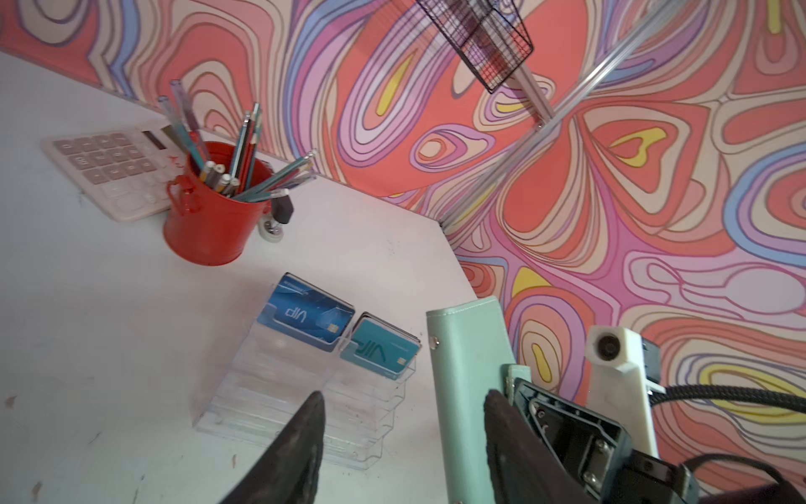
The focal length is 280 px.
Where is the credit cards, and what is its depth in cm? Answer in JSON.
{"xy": [305, 312], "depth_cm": 30.7}
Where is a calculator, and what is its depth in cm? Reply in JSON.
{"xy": [109, 166], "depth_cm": 33.7}
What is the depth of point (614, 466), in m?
0.178
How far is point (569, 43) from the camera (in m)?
0.692
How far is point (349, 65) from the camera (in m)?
0.557
